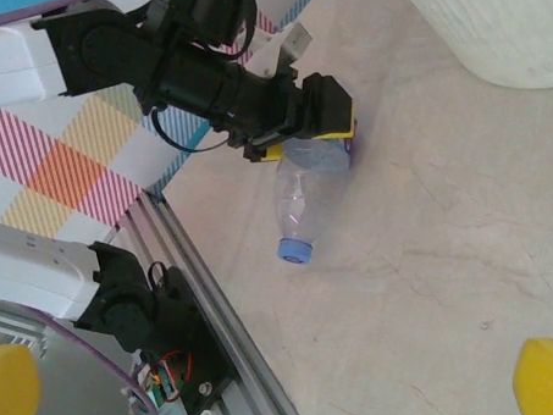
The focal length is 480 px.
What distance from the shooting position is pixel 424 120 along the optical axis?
47.7 centimetres

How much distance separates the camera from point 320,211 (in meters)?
0.51

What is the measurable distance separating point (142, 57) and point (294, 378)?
0.31 m

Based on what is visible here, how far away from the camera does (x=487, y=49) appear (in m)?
0.39

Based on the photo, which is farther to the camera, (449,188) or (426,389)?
(449,188)

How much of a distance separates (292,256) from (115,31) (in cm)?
24.8

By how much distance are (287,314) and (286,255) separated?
0.07 metres

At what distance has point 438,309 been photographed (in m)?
0.38

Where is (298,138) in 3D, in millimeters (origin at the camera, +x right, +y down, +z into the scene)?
(20, -64, 439)

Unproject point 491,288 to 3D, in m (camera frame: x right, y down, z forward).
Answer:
(0.161, 0.061, 0.364)

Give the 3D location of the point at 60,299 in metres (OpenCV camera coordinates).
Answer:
(-0.194, 0.083, 0.430)

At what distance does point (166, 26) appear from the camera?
0.36m

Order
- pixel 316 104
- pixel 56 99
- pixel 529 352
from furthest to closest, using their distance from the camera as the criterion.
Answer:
pixel 56 99
pixel 316 104
pixel 529 352

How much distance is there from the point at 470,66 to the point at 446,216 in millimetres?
146

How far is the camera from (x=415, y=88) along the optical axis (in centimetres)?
50.3

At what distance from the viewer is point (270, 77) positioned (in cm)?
44.8

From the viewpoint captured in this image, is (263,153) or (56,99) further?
(56,99)

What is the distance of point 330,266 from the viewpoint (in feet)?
1.55

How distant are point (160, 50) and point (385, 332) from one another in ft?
0.95

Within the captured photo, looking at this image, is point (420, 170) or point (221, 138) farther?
point (221, 138)

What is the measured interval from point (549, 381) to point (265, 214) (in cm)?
49.1

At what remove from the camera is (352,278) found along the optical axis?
0.45 meters

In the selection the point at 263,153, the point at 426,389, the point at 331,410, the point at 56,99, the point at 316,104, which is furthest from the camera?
the point at 56,99
